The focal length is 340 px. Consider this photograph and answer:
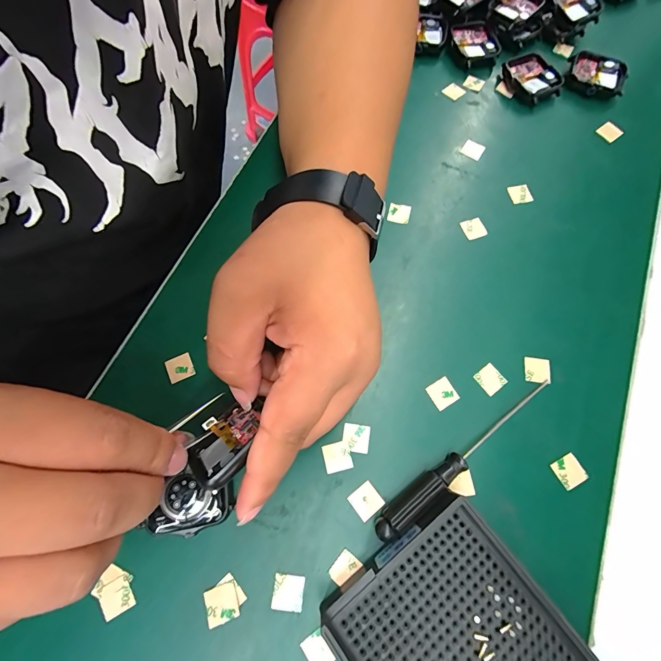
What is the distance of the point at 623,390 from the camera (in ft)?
0.68

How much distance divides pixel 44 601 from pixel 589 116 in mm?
438

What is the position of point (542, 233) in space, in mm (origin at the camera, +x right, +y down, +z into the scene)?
(153, -70, 249)

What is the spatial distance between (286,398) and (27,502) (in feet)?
0.28

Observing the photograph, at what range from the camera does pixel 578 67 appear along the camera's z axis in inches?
11.43

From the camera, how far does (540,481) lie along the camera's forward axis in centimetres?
19.5

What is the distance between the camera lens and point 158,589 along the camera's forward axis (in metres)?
0.18

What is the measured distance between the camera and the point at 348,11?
207mm

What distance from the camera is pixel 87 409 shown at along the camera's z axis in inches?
4.74

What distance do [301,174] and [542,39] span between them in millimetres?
297

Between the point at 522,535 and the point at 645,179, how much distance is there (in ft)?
0.90

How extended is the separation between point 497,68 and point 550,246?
0.17m

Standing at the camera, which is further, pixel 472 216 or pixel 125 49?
pixel 472 216

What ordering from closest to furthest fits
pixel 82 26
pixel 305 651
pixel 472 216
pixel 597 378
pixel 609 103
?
pixel 82 26 < pixel 305 651 < pixel 597 378 < pixel 472 216 < pixel 609 103

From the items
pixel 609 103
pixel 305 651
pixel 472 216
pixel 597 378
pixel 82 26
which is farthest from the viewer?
pixel 609 103

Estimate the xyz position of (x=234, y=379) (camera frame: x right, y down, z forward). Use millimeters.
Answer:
(-44, 23, 159)

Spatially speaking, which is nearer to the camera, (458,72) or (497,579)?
(497,579)

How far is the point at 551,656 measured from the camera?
0.515 feet

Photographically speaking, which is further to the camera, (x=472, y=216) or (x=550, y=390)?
(x=472, y=216)

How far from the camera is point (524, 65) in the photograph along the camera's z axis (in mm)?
290

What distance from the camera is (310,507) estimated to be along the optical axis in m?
0.19

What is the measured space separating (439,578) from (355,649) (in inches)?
1.97

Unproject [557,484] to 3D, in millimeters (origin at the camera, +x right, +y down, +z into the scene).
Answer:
(128, 87, 194)
